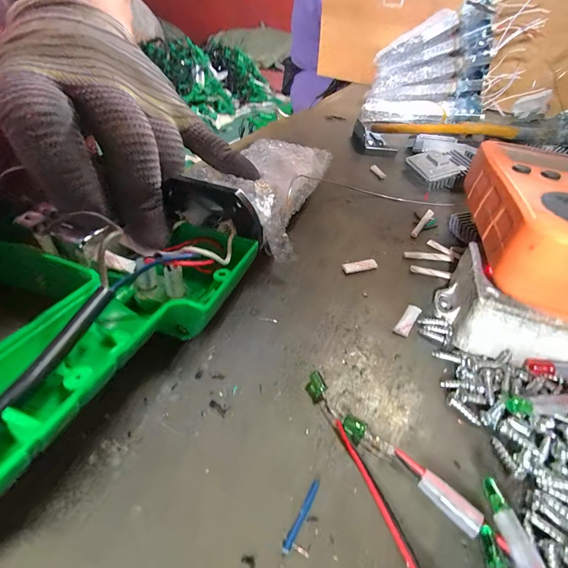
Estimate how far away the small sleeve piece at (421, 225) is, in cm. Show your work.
Opposite edges: (434, 213), (410, 237)
True span ≈ 2.5 cm
Span in the image = √((434 - 410)² + (237 - 213)²) = 34 px
Focal length ≈ 310 px
Depth = focal length · true span / span in the image = 310 · 2.5 / 34 = 22.8 cm
